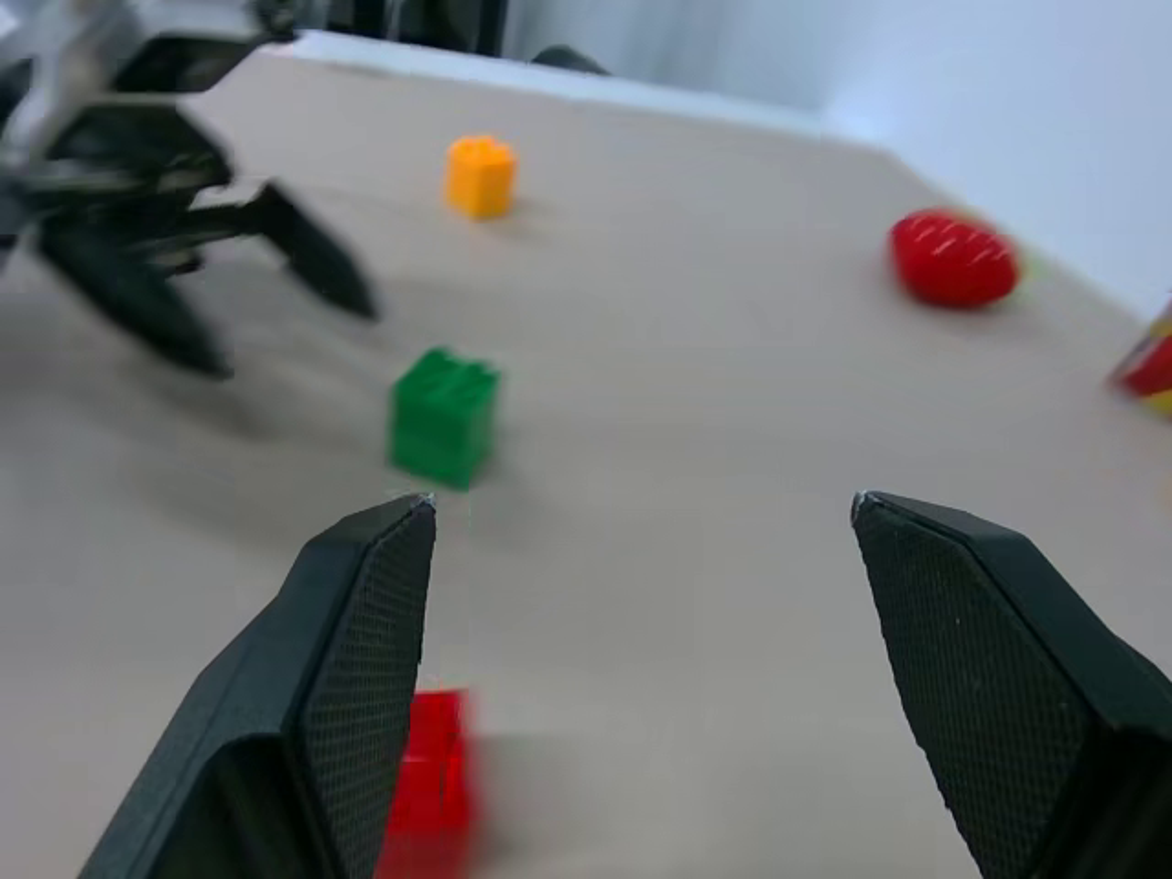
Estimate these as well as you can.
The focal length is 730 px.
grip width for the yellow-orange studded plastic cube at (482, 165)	3.8 cm.
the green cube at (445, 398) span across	3.7 cm.
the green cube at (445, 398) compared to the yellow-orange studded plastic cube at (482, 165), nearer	The green cube.
